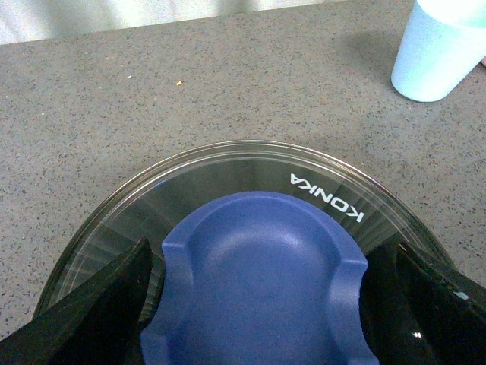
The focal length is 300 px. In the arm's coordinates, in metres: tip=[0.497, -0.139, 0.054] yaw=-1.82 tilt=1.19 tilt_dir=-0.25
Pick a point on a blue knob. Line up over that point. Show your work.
Blue knob: at (258, 304)
Going straight down, the gripper lands at: (268, 250)
Error right in the image ≈ -0.005 m
Error up in the image ≈ -0.021 m
Image right, in the arm's axes = (cos(yaw), sin(yaw)) = (cos(-1.82), sin(-1.82)) = (-0.247, -0.969)
Image up, in the arm's axes = (-sin(yaw), cos(yaw)) = (0.969, -0.247)
Move = error right * image right + error up * image up = -0.005 * (-0.247, -0.969) + (-0.021) * (0.969, -0.247) = (-0.019, 0.010) m
Target = tip + move = (0.497, -0.139) + (-0.019, 0.010) = (0.478, -0.129) m
Length of the move = sqrt((-0.019)^2 + 0.010^2) = 0.021 m
Lined up to begin with (within 0.02 m)? 0.021 >= 0.02, so no
